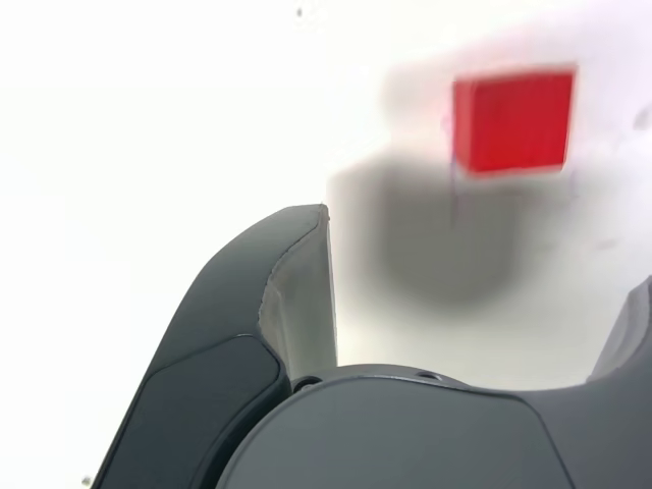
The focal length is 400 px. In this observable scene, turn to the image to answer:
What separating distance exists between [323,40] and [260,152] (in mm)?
65

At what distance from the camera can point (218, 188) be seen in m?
0.230

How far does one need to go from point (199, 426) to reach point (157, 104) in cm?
19.7

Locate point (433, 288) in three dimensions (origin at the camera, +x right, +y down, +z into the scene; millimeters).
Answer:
(68, 27, 243)

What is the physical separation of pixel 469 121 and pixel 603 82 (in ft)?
0.249

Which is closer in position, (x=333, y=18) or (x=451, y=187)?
(x=333, y=18)

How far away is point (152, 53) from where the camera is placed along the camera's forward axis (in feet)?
0.665

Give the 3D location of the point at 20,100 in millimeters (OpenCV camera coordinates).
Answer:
(-169, -81, 221)

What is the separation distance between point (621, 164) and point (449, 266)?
10.1 centimetres

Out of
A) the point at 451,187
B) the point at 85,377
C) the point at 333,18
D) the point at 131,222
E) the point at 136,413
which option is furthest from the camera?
the point at 85,377

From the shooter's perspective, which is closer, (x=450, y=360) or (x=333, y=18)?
(x=333, y=18)

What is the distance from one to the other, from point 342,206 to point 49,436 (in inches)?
13.12

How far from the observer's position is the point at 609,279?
22.9cm

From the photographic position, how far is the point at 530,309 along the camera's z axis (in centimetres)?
24.3

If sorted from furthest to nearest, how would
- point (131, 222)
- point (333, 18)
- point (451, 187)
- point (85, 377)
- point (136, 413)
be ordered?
point (85, 377)
point (131, 222)
point (451, 187)
point (333, 18)
point (136, 413)

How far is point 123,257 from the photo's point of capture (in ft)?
0.843

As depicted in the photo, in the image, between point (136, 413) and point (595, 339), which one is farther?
point (595, 339)

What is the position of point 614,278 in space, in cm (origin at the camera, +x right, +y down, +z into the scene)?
(17.0, 1.9, 22.9)

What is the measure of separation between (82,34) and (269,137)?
0.108 metres

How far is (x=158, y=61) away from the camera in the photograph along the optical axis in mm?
204

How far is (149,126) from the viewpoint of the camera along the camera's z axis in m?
0.219

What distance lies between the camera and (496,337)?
0.832 ft

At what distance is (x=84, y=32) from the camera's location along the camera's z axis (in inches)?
7.96
